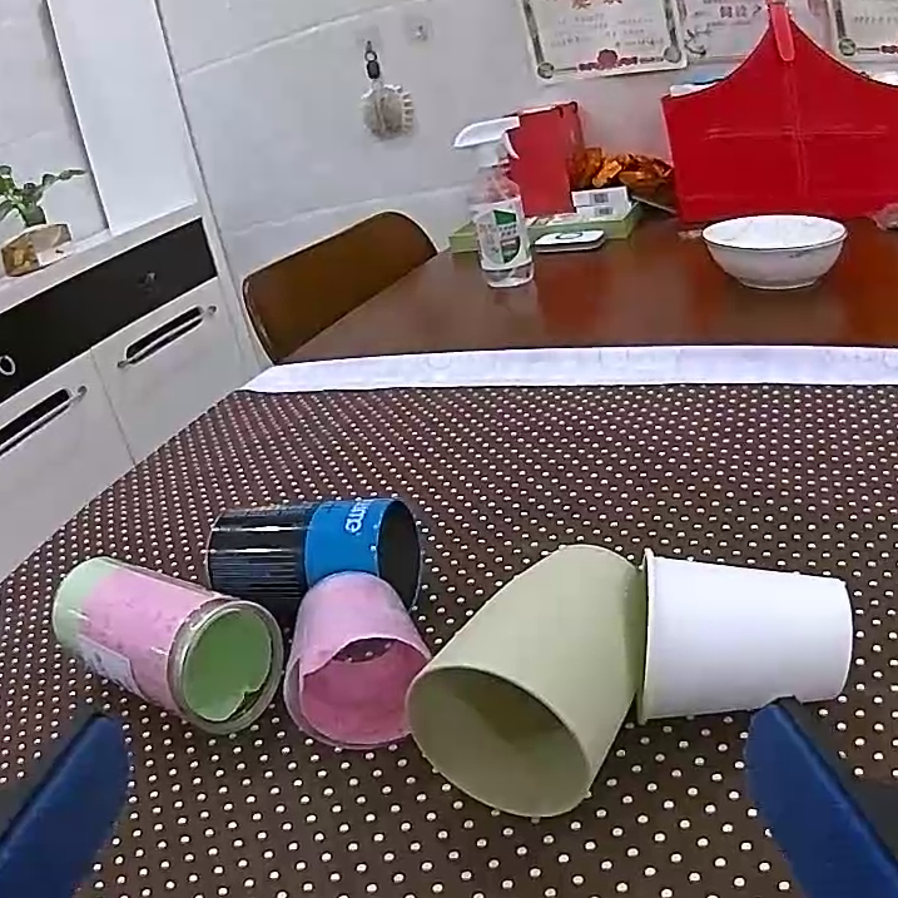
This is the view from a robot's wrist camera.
If the pink cup seen at (358,655) were pushed straight away from the spray bottle seen at (497,208), which way would it move from the camera's view, right or left?
left

Rejecting the object shown lower in the frame, which of the spray bottle seen at (497,208) or the pale green cup seen at (540,683) would be chosen?
the spray bottle

Which way could the spray bottle seen at (497,208) slide in the image and risk hitting the pink cup seen at (358,655), left or right?
left

